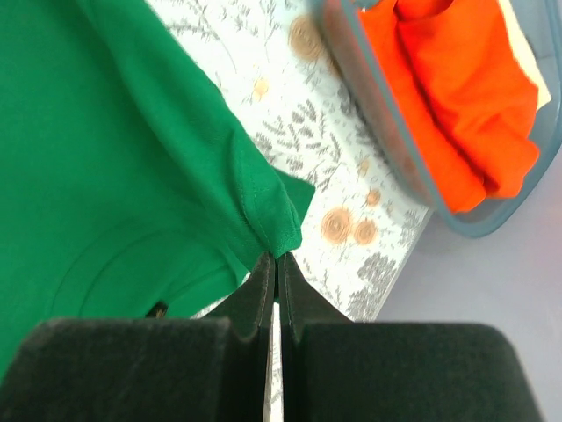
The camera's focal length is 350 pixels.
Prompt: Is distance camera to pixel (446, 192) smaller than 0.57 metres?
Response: Yes.

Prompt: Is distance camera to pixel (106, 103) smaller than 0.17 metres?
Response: No.

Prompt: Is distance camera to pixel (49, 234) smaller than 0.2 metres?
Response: No.

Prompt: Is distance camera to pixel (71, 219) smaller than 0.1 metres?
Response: No.

